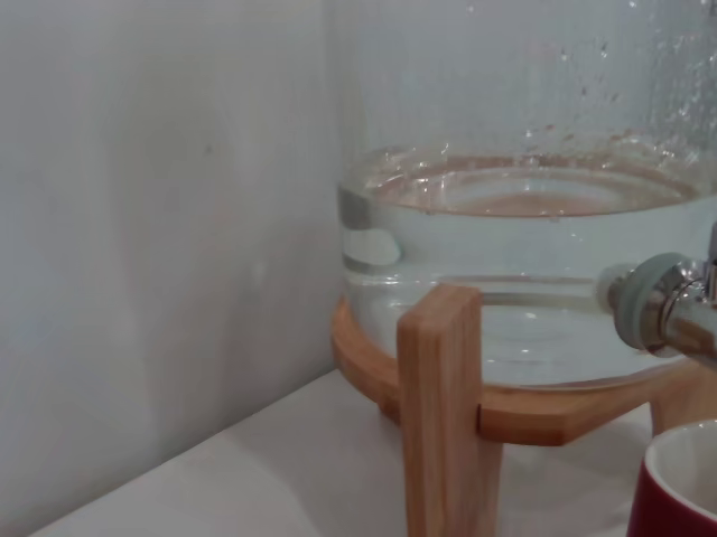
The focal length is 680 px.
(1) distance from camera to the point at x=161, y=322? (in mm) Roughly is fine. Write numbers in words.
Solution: three hundred sixty-one millimetres
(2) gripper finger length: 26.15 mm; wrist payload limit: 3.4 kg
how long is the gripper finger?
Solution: 26.15 mm
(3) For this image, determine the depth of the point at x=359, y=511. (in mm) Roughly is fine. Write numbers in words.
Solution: three hundred twenty-nine millimetres
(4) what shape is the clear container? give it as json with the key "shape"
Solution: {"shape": "cylinder"}
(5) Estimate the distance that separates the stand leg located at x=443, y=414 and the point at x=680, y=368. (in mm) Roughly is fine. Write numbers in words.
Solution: ninety-eight millimetres
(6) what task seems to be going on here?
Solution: it looks like a cup is being filled from the dispenser.
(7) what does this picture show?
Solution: a clear dispenser partly filled with liquid sits on a wooden stand against a pale wall, with a shiny metal tap and the rim of a red cup at the right edge.
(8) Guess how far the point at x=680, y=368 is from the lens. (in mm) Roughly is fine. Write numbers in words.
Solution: two hundred forty-three millimetres
